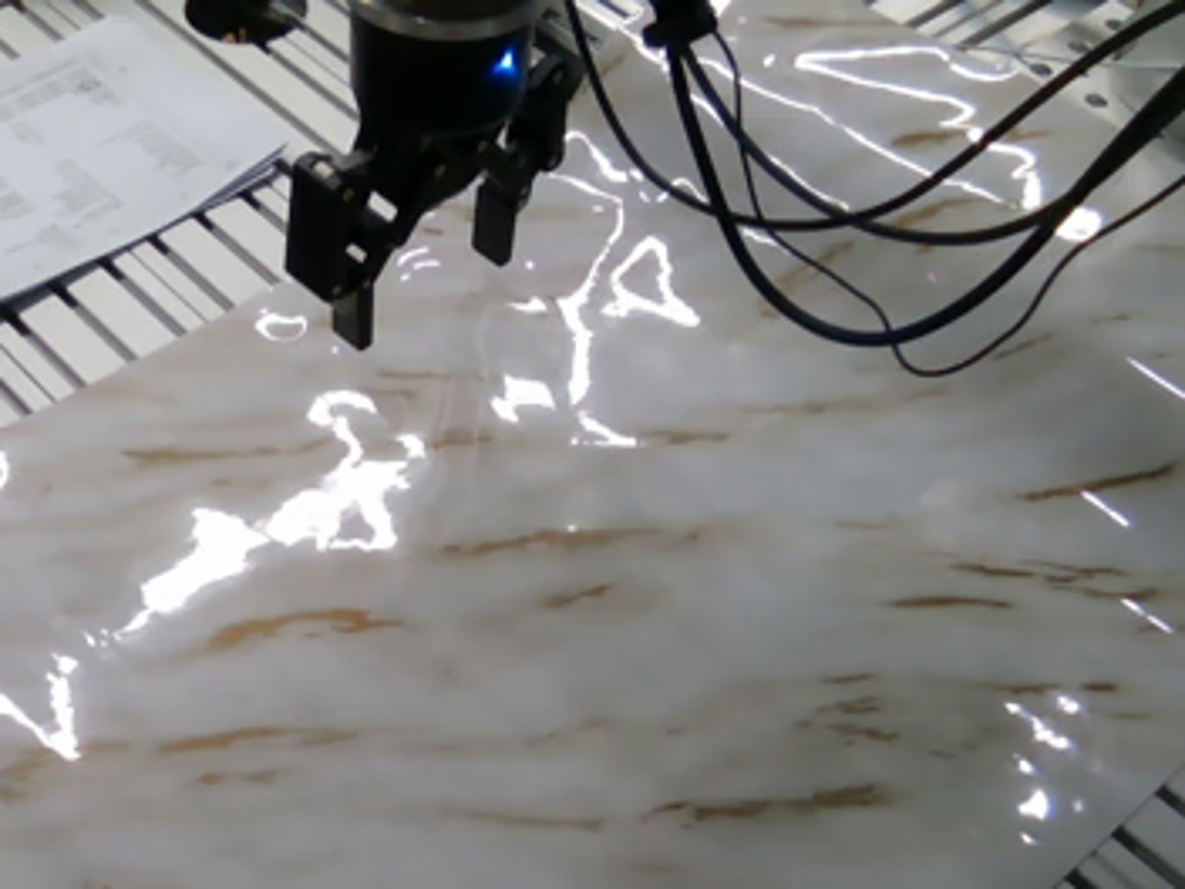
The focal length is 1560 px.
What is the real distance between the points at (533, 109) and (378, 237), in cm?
10.3
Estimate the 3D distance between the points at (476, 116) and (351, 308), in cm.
11.0
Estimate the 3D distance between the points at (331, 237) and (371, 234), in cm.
2.9
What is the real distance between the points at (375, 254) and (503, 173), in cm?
7.3
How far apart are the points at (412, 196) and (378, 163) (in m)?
0.024
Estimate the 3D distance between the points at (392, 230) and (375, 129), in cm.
4.5
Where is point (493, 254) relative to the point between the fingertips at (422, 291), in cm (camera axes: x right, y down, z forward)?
3.5, -2.1, 1.5
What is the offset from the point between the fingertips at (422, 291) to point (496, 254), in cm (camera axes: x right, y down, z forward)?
3.7, -2.1, 1.3
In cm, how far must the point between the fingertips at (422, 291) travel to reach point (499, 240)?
4.6
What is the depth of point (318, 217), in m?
0.651
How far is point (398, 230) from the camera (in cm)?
67.5
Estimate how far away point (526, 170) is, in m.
0.729
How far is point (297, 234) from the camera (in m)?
0.669
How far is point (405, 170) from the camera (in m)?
0.661
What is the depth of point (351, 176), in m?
0.639
